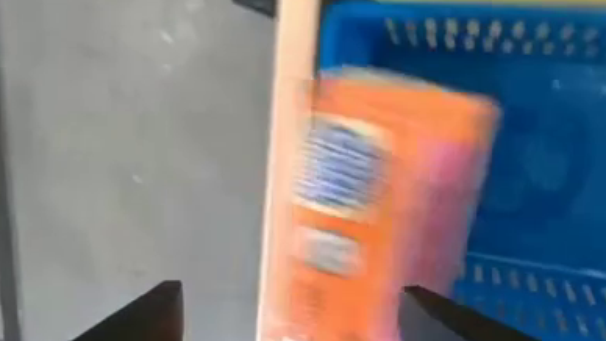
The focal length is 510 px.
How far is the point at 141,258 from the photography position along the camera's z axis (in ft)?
4.098

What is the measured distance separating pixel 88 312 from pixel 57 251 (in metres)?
0.192

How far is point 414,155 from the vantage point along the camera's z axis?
0.439 ft

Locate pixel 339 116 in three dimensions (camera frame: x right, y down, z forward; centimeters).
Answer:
(0.9, -1.4, 13.7)

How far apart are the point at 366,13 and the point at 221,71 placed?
966mm

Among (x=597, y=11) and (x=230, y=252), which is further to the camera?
(x=230, y=252)

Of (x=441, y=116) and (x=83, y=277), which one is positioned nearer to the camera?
(x=441, y=116)

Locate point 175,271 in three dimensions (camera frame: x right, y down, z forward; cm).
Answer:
(-32.0, 25.3, 122.8)

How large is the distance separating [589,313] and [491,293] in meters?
0.035

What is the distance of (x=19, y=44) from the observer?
4.068 feet

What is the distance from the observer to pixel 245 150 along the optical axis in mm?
1122

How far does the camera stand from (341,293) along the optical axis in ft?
0.453

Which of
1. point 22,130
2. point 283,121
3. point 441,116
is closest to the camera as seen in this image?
point 441,116

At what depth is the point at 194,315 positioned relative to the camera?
123.6 centimetres

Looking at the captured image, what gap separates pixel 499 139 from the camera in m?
0.229

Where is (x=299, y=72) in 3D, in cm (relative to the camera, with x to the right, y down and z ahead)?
(-0.3, -4.6, 24.5)

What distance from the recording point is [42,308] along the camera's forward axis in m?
1.377

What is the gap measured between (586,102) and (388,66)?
79mm

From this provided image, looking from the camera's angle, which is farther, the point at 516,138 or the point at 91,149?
the point at 91,149

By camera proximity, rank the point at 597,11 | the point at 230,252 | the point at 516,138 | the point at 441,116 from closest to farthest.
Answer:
the point at 441,116
the point at 597,11
the point at 516,138
the point at 230,252

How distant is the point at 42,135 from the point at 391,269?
1.340 m

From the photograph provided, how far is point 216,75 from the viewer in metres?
1.113

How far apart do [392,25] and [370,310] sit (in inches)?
4.26
